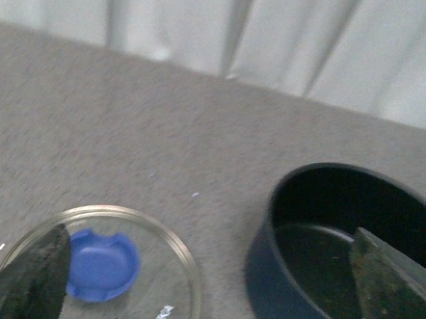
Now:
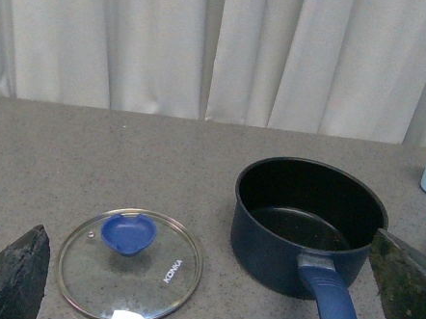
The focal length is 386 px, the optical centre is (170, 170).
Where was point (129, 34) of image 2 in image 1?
out of view
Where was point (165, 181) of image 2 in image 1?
[165, 164]
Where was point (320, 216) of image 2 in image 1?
hidden
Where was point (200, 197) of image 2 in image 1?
[210, 194]
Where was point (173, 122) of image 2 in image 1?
[187, 77]
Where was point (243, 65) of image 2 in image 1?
[291, 10]
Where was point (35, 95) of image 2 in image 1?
[12, 18]
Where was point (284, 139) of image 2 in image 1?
[327, 117]
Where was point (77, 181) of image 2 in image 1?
[46, 151]
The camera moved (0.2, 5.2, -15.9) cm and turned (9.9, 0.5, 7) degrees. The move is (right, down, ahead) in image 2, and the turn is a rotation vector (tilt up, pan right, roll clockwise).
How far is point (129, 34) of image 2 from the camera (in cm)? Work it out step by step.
Match in image 1: out of view, so can't triangulate
Depth by eye ≈ 70.0 cm
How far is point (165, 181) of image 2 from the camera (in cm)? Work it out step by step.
Match in image 1: (165, 164)
Lens distortion: small
With the camera's turn undone = (165, 164) rotated by (-9.9, -0.5, -7) degrees = (165, 232)
Parallax in y = 232 - 181 = 51 px
Pixels from centre = 232 - 170 = 62 px
Depth = (focal length * move down - pixels from centre * move ahead) / parallax = (386 * 5.2 - 62 * (-15.9)) / 51 = (2007.2 - (-985.8)) / 51 = 2993 / 51 = 58.7 cm
